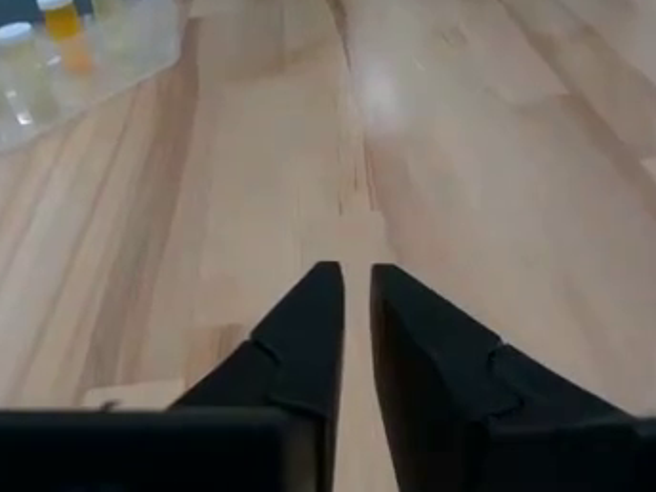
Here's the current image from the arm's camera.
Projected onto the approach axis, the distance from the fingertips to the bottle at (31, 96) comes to 33.2 cm.
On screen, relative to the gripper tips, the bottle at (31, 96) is higher.
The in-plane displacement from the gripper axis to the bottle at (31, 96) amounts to 20.7 cm to the left and 2.9 cm down.
